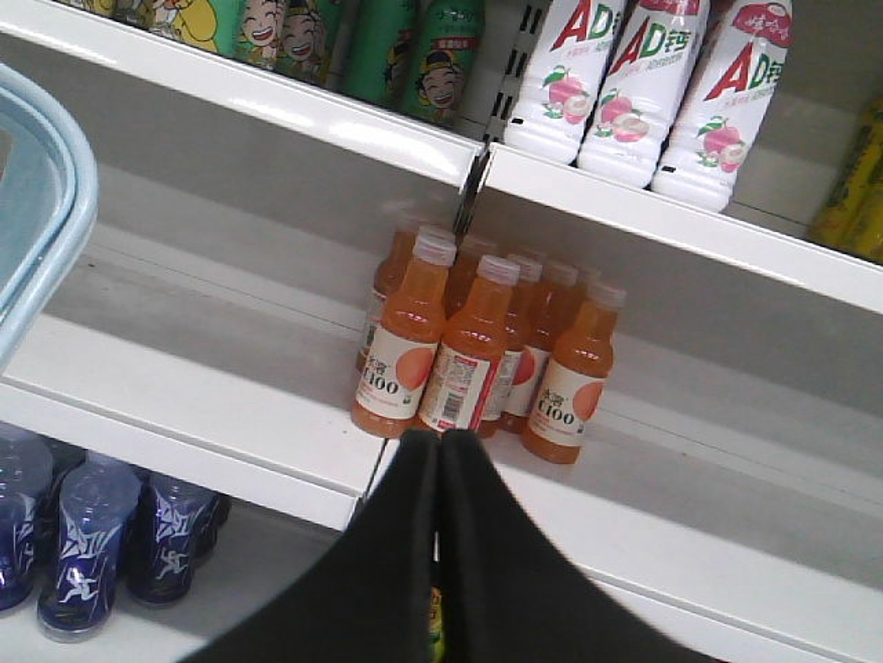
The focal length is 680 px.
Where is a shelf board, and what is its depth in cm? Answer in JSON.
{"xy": [411, 145], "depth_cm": 47.7}
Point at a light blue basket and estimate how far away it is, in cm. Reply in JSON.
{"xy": [50, 173], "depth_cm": 27.2}
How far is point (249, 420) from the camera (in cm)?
61.6
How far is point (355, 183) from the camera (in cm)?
83.6
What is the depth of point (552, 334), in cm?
73.5
